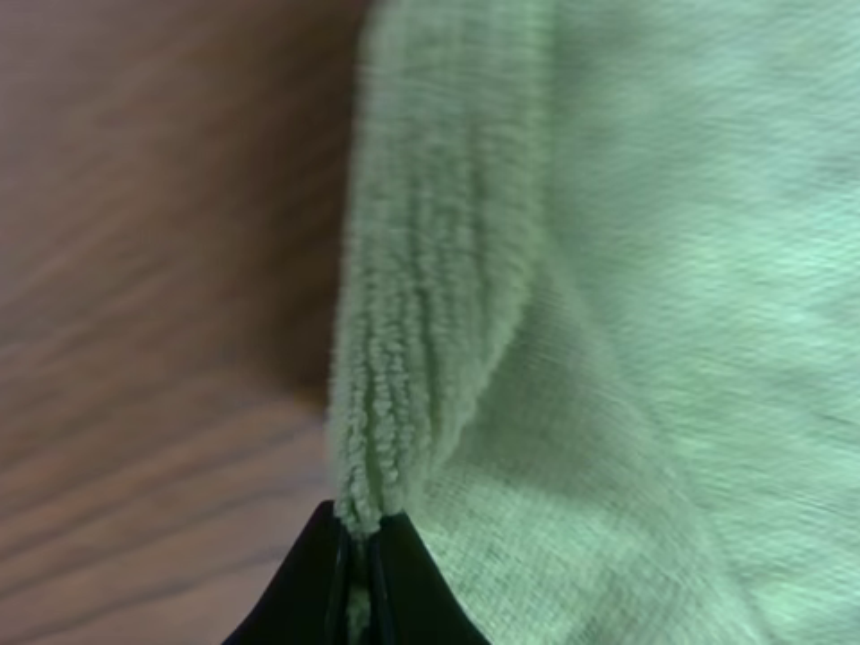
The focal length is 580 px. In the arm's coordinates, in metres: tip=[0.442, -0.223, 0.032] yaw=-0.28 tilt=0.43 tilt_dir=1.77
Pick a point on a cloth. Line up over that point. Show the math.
Cloth: pixel (627, 402)
Spot straight below the gripper: (385, 463)
Offset right in the image: about 0.049 m
Offset up in the image: about 0.018 m
Image right, in the arm's axes = (cos(yaw), sin(yaw)) = (cos(-0.28), sin(-0.28)) = (0.961, -0.276)
Image up, in the arm's axes = (-sin(yaw), cos(yaw)) = (0.276, 0.961)
Move = offset right * image right + offset up * image up = 0.049 * (0.961, -0.276) + 0.018 * (0.276, 0.961) = (0.052, 0.004) m
New position = tip + move = (0.442, -0.223) + (0.052, 0.004) = (0.494, -0.219) m
Distance to move = sqrt(0.052^2 + 0.004^2) = 0.052 m
Lined up before the move (within 0.02 m)? 0.052 >= 0.02, so no
